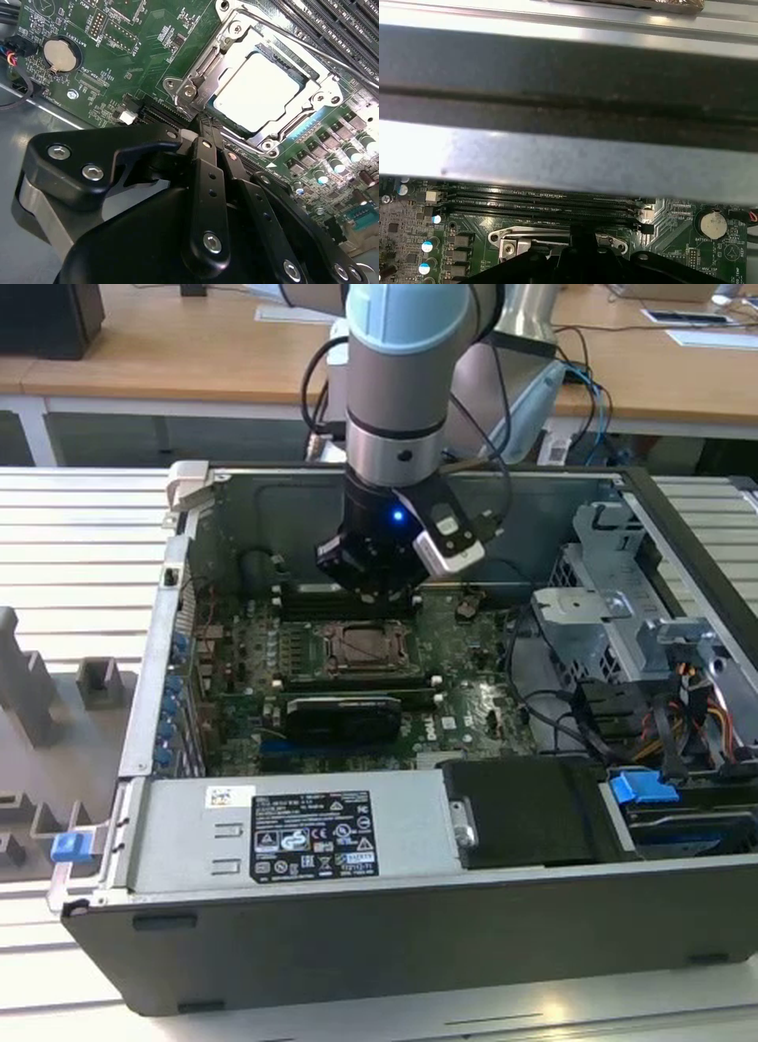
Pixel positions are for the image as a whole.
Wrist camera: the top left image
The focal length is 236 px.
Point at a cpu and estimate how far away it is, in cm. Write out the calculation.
Pixel: (265, 89)
Edges: (236, 122), (279, 67)
Apparent size = √((279 − 236)² + (122 − 67)²) = 70 px
True size ≈ 4.3 cm
Depth = focal length × true size / apparent size = 236 × 4.3 / 70 = 14.5 cm
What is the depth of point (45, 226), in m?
0.069
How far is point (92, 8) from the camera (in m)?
0.133
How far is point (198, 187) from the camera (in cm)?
8.2
